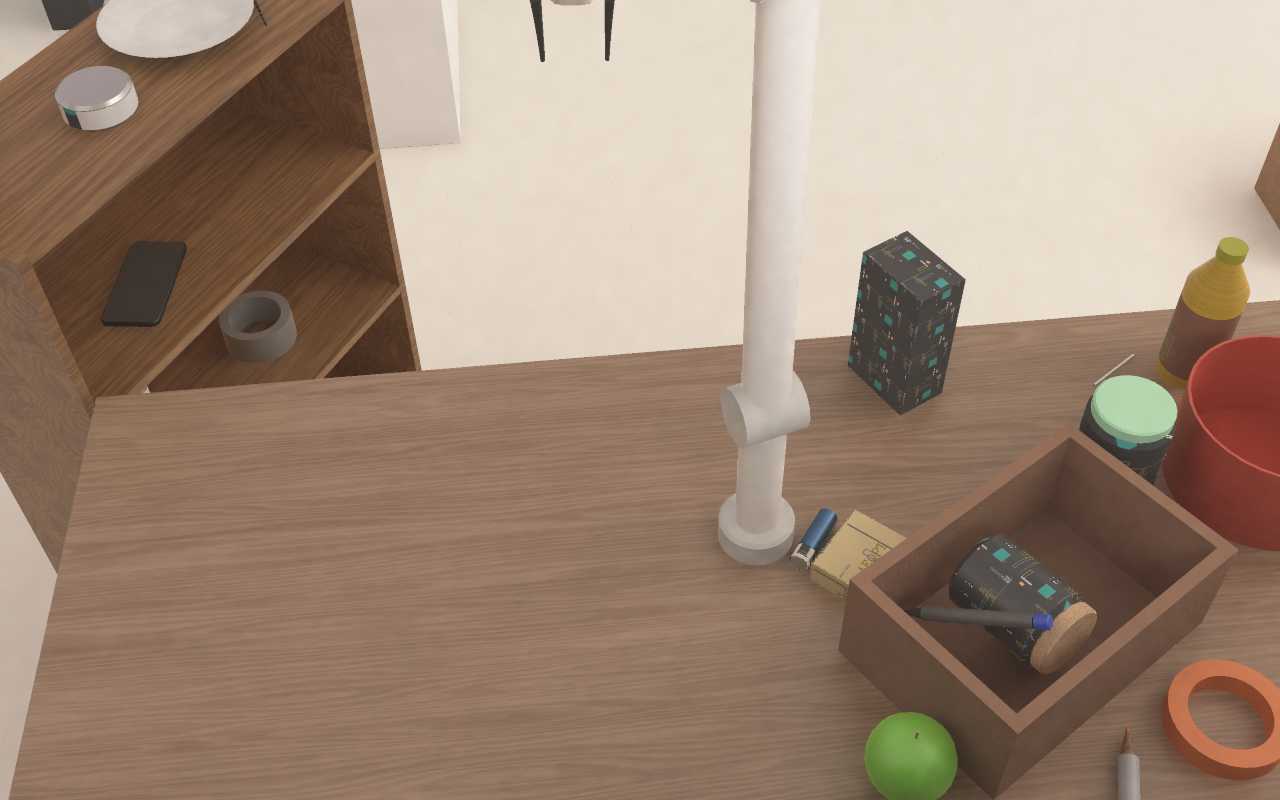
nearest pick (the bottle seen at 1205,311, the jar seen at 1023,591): The jar
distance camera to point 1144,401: 1.39 m
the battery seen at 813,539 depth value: 1.43 m
